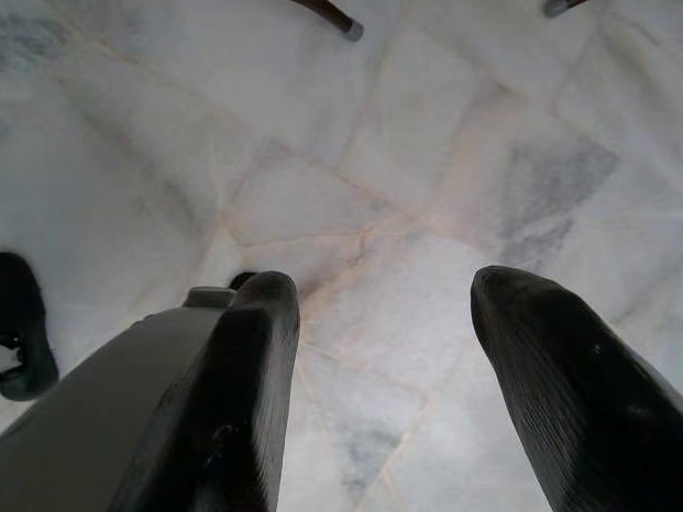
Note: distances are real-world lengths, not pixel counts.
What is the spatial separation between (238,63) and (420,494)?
687 millimetres

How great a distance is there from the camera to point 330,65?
25.53 inches

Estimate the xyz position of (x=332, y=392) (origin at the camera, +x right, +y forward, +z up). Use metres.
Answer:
(-0.013, 0.643, -0.199)

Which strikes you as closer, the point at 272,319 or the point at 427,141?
the point at 272,319

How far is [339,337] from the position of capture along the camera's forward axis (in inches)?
25.38

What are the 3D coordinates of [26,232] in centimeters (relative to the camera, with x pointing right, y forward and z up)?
(-42.1, 58.8, 3.2)

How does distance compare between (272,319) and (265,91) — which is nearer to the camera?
(272,319)

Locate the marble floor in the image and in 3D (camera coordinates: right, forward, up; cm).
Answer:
[429, 160], at (13.2, 66.6, 14.3)

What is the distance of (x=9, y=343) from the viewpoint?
0.546 m

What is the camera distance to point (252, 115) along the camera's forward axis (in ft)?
2.075

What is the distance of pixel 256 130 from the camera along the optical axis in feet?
2.075

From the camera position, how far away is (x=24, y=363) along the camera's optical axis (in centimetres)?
55.9

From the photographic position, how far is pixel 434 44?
0.671 m

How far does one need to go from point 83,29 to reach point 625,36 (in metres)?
0.835

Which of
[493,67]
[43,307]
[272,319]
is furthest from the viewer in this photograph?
[493,67]

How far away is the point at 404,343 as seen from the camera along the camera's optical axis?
2.155 feet

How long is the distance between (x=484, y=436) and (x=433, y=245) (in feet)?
0.986

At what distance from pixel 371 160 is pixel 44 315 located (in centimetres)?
49.7
